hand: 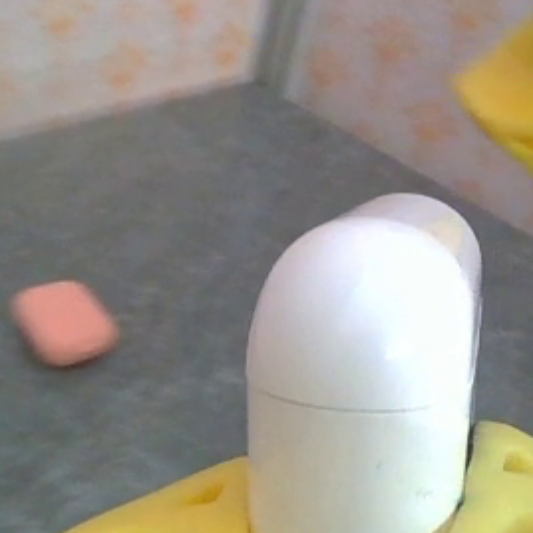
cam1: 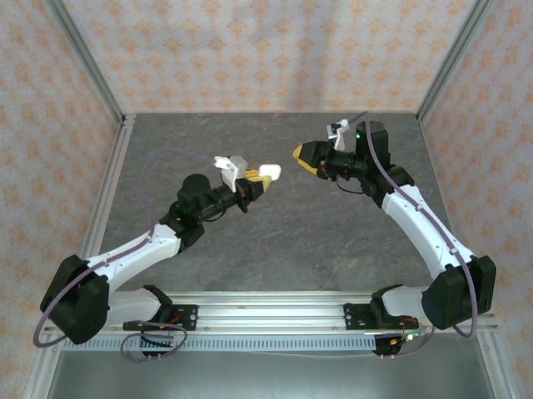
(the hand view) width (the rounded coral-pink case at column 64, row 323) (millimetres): 47
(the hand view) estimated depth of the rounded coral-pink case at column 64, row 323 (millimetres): 446
